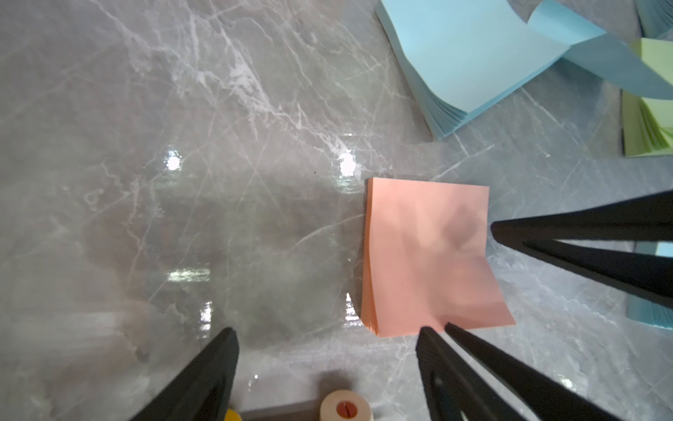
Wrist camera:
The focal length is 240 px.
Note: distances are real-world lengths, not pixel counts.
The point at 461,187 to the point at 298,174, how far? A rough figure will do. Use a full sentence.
The estimated distance from the point at 298,174 to the point at 461,187 is 0.10 m.
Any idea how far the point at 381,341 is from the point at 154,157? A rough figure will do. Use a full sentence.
The distance from the point at 381,341 to the point at 154,157 is 0.15 m.
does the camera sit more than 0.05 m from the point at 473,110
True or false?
True
